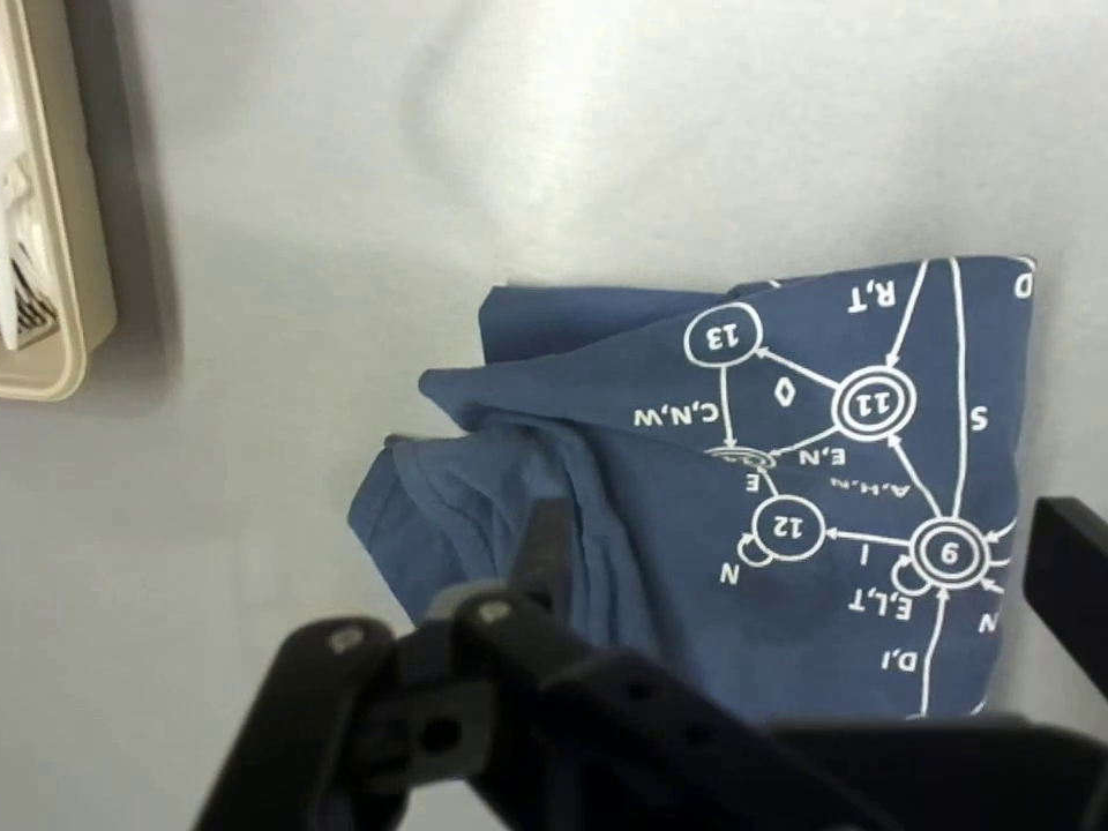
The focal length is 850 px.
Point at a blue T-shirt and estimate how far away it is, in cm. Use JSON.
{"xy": [770, 428], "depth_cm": 30.4}
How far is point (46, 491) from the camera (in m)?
0.465
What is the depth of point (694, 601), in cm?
34.8
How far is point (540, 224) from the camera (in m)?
0.348
